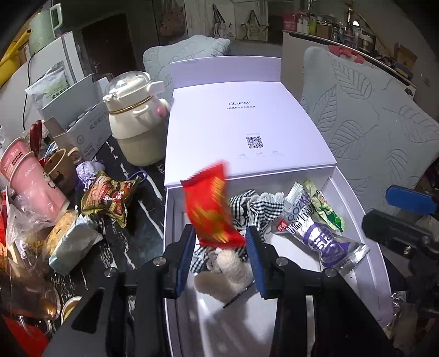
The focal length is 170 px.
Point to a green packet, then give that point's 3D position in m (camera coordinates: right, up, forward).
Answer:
(326, 209), at (0.123, -0.027, 0.163)

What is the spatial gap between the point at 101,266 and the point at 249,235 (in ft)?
0.707

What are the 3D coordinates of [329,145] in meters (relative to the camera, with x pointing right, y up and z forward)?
(0.280, 0.103, 0.352)

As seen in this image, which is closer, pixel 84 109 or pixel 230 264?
pixel 230 264

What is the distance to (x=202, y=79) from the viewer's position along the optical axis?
0.912ft

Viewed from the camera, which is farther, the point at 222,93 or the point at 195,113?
the point at 222,93

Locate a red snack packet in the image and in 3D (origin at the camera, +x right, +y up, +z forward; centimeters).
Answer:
[208,203], at (-0.7, -1.2, 11.4)

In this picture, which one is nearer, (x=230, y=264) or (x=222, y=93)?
(x=230, y=264)

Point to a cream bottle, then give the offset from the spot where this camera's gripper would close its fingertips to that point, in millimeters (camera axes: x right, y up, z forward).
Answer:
(137, 123), offset (-119, 125, 84)

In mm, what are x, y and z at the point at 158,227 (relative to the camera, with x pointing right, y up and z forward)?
(-82, -58, 216)

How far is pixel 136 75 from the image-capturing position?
0.198 m

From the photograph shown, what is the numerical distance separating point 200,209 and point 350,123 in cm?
41.4

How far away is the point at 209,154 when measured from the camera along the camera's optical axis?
198mm

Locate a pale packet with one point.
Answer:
[74,247]

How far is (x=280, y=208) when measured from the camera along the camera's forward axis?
17.7cm

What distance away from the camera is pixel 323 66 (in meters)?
0.273

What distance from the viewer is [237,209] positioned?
16.3 centimetres

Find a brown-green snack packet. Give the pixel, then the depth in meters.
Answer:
(110,198), 0.205 meters

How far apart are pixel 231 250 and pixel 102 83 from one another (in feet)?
1.750

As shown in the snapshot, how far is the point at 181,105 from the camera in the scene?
251 millimetres

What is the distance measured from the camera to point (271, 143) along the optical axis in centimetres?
20.2

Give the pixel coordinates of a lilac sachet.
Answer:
(88, 173)

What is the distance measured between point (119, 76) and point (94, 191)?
0.604 feet
